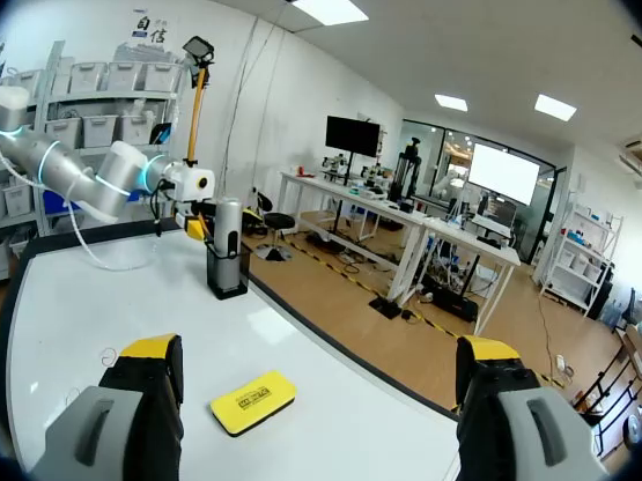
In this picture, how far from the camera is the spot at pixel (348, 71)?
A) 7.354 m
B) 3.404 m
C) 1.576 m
B
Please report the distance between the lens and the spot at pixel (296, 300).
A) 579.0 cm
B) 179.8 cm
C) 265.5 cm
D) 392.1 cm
B
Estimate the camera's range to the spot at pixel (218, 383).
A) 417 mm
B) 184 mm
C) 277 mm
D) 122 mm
C
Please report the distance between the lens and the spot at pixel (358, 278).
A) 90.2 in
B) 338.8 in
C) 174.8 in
A
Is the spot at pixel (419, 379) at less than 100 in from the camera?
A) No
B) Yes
B
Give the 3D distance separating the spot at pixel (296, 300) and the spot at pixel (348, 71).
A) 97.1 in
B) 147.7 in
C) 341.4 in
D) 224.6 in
B
